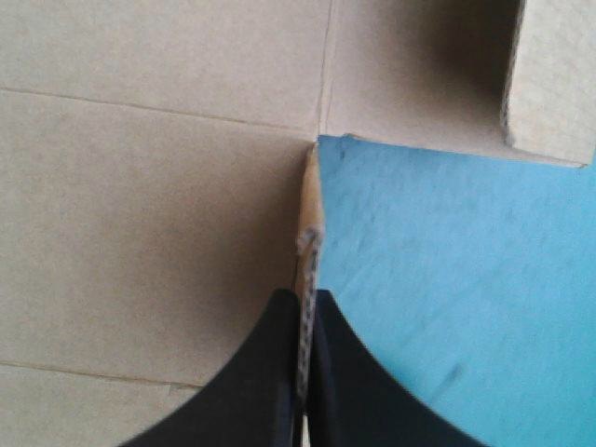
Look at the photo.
please estimate depth for the spot at pixel (518,188)
I need it in cm. Answer: 22.3 centimetres.
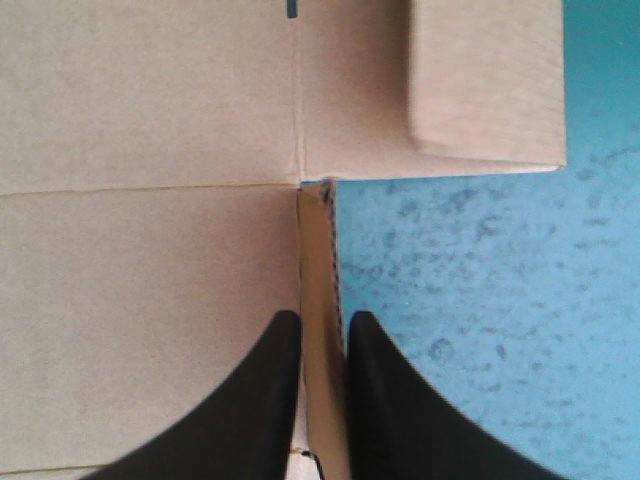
please estimate depth for the spot at pixel (402,425)
I need it in cm. Answer: 7.3 centimetres.
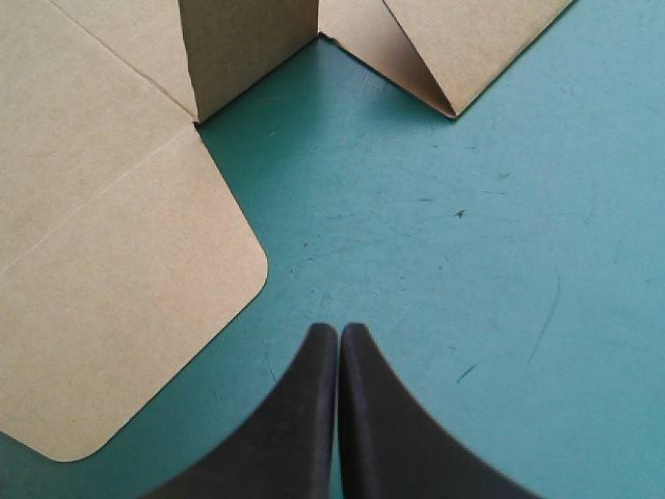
please estimate depth for the spot at pixel (544,373)
I need it in cm. Answer: 22.5 centimetres.
